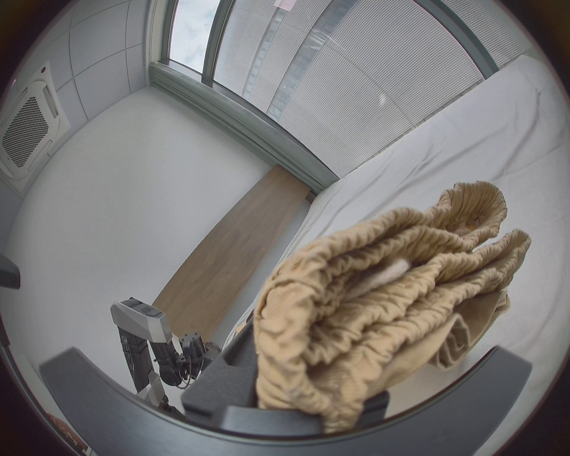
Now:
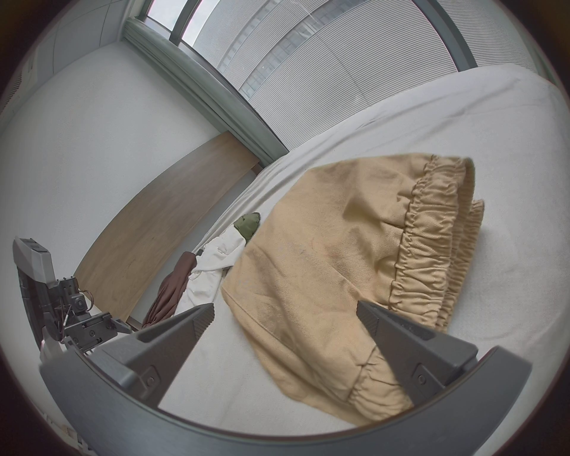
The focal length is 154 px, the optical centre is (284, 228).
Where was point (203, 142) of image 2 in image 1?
[259, 178]
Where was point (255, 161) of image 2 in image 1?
[307, 190]
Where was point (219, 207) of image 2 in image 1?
[282, 238]
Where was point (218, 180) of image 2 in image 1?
[279, 213]
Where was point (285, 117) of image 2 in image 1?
[331, 146]
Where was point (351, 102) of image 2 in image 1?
[393, 125]
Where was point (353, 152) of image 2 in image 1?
[419, 206]
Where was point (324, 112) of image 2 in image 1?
[369, 137]
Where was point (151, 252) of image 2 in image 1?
[228, 284]
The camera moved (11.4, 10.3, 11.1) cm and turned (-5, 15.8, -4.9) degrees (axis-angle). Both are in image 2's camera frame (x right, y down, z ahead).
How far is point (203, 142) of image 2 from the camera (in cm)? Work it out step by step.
Match in image 1: (259, 178)
Lens distortion: too large to triangulate
Depth by eye ≈ 102.6 cm
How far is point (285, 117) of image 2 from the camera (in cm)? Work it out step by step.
Match in image 1: (331, 146)
Lens distortion: too large to triangulate
Depth by eye ≈ 100.5 cm
